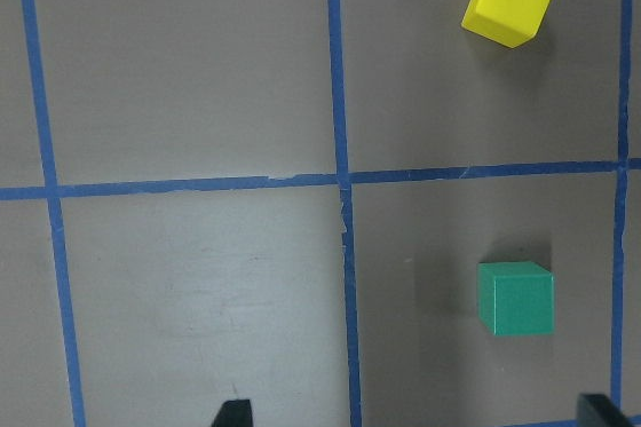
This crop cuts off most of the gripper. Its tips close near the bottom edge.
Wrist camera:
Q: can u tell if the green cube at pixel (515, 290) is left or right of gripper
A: right
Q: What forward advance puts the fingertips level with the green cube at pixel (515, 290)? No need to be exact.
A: 10 in
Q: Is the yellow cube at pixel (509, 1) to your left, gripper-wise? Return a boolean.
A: false
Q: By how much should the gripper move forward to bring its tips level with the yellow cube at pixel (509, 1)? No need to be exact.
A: 10 in
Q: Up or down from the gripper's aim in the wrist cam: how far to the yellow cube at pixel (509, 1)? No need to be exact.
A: 7 in up
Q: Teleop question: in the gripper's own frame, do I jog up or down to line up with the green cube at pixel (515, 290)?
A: down
